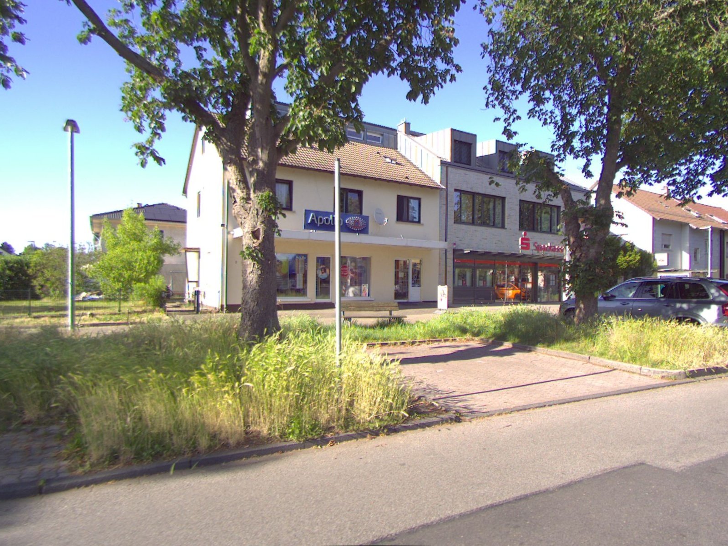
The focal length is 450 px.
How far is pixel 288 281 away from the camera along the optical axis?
2387 centimetres

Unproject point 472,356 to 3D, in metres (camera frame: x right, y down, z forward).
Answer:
(2.16, 1.59, 8.84)

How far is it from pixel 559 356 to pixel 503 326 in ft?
8.20

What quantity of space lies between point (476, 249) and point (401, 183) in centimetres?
607

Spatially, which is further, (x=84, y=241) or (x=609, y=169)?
(x=84, y=241)

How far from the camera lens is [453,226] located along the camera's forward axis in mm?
24658

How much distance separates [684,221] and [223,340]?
43.0 meters

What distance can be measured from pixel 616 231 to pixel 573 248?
26.9m

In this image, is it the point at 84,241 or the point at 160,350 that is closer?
the point at 160,350

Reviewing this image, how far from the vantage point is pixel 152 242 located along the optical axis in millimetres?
29088

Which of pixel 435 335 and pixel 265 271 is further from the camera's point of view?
pixel 435 335

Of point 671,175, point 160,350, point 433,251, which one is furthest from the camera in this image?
point 433,251

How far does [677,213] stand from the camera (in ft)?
124

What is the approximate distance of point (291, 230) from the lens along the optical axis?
18271 mm

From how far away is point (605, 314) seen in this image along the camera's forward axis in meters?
10.4

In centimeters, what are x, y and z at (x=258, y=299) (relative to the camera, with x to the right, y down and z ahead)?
(-163, 40, 703)

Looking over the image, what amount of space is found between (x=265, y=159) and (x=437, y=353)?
15.8 ft

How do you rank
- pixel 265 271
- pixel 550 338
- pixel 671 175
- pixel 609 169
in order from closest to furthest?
1. pixel 265 271
2. pixel 550 338
3. pixel 609 169
4. pixel 671 175

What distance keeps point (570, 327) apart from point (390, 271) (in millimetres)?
12824

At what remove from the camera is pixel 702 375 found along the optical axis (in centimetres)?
750

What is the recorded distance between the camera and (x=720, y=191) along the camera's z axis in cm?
1749

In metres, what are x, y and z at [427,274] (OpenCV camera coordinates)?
(3.35, 0.09, 23.67)

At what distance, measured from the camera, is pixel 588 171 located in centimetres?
1077
